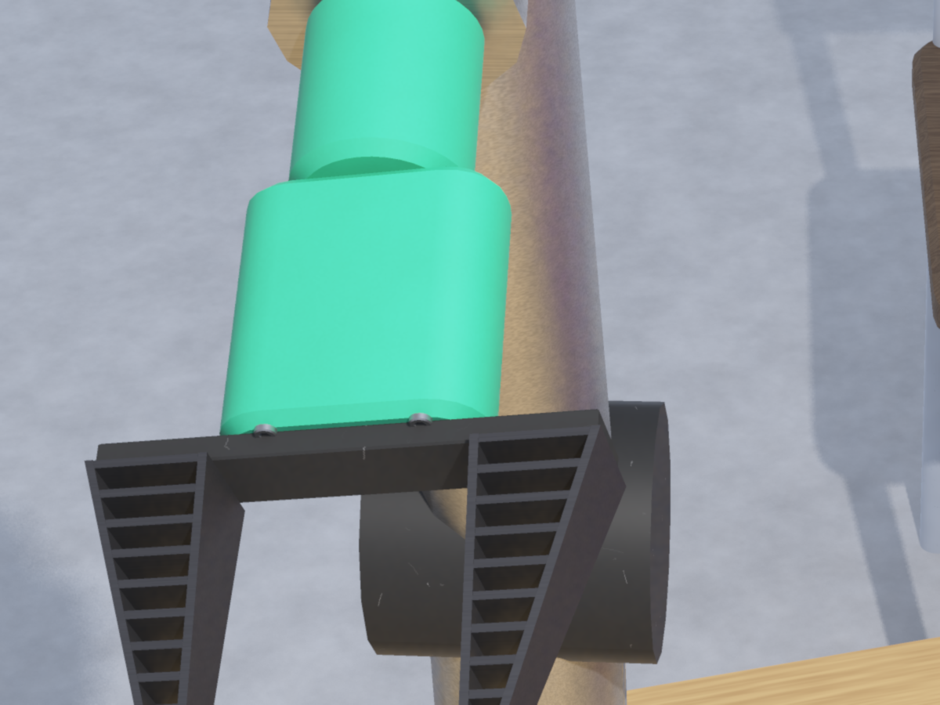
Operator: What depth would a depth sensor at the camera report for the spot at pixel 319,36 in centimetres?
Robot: 67 cm
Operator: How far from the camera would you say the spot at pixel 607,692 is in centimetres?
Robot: 90 cm
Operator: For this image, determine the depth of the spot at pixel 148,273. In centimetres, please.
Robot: 291 cm
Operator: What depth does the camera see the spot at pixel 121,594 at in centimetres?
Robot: 61 cm
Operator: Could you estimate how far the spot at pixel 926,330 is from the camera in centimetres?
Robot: 234 cm
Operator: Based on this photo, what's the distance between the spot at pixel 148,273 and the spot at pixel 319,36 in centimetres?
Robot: 226 cm
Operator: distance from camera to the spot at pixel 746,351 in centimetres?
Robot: 272 cm
